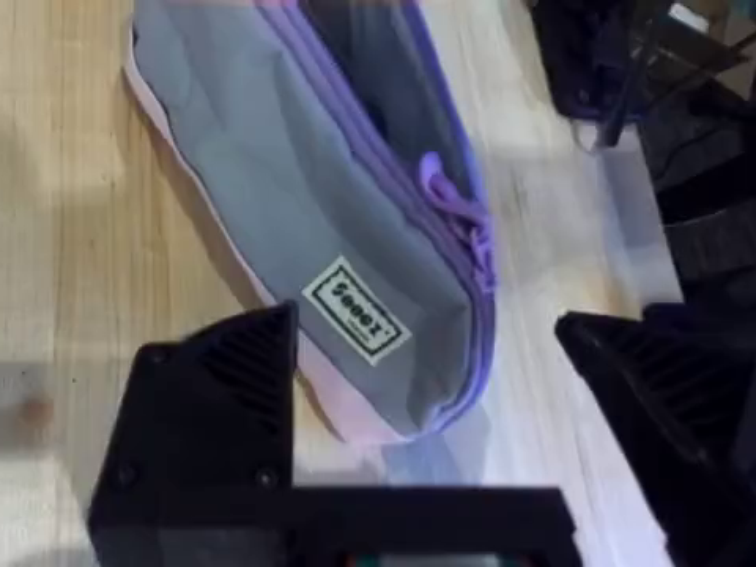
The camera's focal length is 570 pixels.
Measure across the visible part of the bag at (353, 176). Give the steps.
Physical span ≈ 9.6 cm
Endpoints: (232, 249), (455, 116)
Apparent span = √((455 − 232)² + (249 − 116)²) = 260 px
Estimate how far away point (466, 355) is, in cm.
19.7
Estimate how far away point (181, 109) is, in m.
0.218
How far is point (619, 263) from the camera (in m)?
0.344
